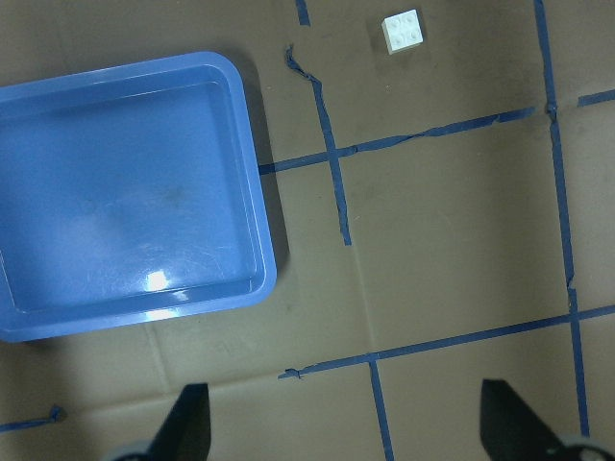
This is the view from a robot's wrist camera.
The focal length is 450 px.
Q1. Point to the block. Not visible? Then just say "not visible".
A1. (402, 31)

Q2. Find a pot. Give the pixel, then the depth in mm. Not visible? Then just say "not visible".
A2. not visible

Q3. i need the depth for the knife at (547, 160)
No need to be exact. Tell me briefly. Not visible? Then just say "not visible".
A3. not visible

